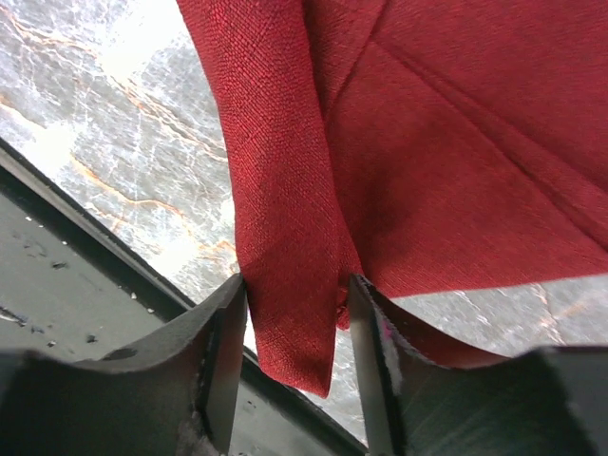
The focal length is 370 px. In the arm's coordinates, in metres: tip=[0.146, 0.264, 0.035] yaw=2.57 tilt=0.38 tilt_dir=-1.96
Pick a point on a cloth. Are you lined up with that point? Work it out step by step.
Cloth: at (416, 142)
Spot straight below the gripper: (297, 280)
Gap right in the image ≈ 0.044 m
Gap up in the image ≈ 0.051 m
Image right, in the arm's axes = (cos(yaw), sin(yaw)) = (cos(2.57), sin(2.57)) = (-0.841, 0.541)
Image up, in the arm's axes = (-sin(yaw), cos(yaw)) = (-0.541, -0.841)
Move = gap right × image right + gap up × image up = 0.044 × (-0.841, 0.541) + 0.051 × (-0.541, -0.841) = (-0.065, -0.019) m
Goal = tip + move = (0.146, 0.264) + (-0.065, -0.019) = (0.081, 0.245) m
Distance to move = √((-0.065)² + (-0.019)²) = 0.068 m
Lined up (within 0.02 m)? 0.068 ≥ 0.02, so no
